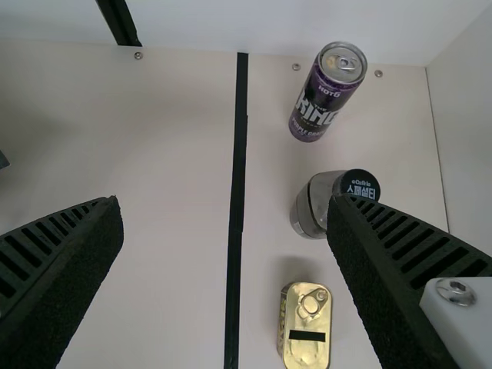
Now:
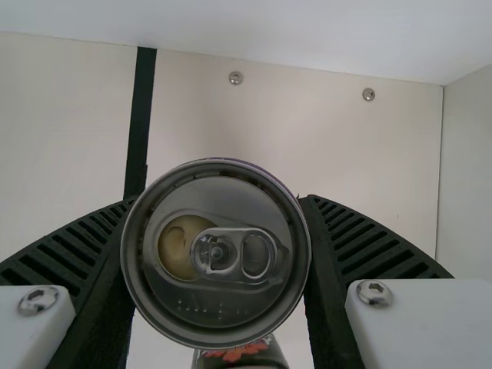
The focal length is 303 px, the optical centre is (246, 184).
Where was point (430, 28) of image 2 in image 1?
[408, 22]
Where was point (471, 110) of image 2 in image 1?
[444, 73]
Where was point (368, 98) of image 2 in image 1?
[378, 75]
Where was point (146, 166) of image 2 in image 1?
[247, 117]
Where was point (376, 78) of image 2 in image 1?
[381, 64]
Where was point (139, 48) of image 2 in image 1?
[238, 53]
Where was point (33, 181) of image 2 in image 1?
[179, 127]
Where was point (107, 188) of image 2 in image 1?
[224, 130]
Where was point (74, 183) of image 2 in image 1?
[204, 127]
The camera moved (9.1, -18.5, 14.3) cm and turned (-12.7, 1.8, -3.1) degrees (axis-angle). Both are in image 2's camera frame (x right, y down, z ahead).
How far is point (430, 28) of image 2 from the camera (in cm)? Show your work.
In image 1: (408, 22)
Lens distortion: small
Corrected for the turn = (408, 22) rotated by (12.7, -1.8, 3.1) degrees = (432, -63)
Parallax in y = -63 - 28 = -91 px
Pixels from centre = -63 - 184 = -247 px
Depth = (focal length · move down - pixels from centre · move ahead) / parallax = (303 · (-18.5) - (-247) · 14.3) / (-91) = (-5605.5 - (-3532.1)) / (-91) = -2073.4 / (-91) = 22.8 cm
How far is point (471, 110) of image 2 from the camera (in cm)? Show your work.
In image 1: (444, 73)
Lens distortion: small
Corrected for the turn = (444, 73) rotated by (12.7, -1.8, 3.1) degrees = (460, 4)
Parallax in y = 4 - 110 = -106 px
Pixels from centre = 4 - 184 = -180 px
Depth = (focal length · move down - pixels from centre · move ahead) / parallax = (303 · (-18.5) - (-180) · 14.3) / (-106) = (-5605.5 - (-2574)) / (-106) = -3031.5 / (-106) = 28.6 cm
